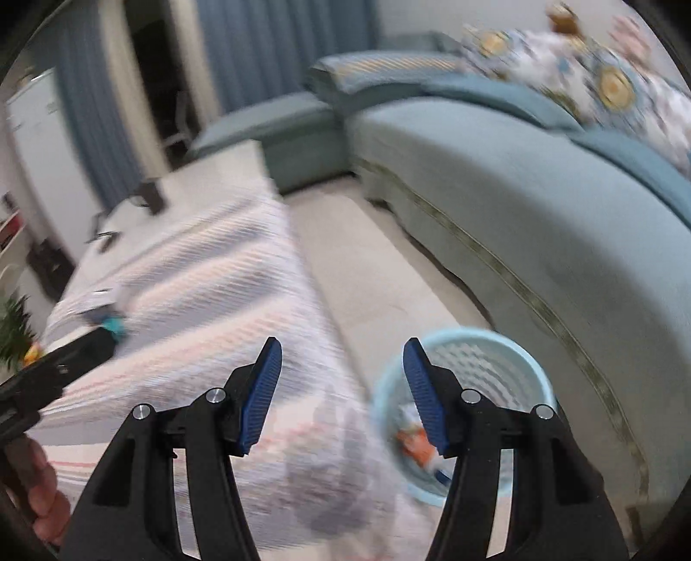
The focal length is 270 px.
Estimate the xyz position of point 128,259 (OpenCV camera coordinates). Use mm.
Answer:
(-473, -46, 438)

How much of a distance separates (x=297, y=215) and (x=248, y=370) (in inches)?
45.24

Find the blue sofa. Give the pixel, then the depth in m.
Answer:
[539,207], 0.361 m

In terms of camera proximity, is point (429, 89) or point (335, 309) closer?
point (335, 309)

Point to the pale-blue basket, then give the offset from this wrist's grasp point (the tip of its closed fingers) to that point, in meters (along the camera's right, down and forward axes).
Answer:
(510, 358), offset (0.261, 0.087, 0.221)

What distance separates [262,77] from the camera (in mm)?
1592

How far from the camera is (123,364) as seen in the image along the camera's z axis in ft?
0.823

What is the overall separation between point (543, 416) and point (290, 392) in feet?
0.646

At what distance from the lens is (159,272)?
37.5cm

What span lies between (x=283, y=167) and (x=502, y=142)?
39.19 inches

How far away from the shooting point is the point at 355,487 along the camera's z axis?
150 mm

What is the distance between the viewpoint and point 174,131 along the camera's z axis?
2.248 meters

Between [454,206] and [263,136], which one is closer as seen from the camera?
[454,206]

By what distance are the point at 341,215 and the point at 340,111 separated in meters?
0.498

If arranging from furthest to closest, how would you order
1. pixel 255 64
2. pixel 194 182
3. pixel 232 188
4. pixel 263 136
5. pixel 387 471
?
pixel 255 64, pixel 263 136, pixel 194 182, pixel 232 188, pixel 387 471

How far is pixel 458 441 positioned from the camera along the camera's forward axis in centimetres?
6.2

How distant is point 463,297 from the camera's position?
0.737 meters

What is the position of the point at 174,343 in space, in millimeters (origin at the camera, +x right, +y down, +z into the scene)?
(-206, 76, 267)

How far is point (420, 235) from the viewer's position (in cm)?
83.4
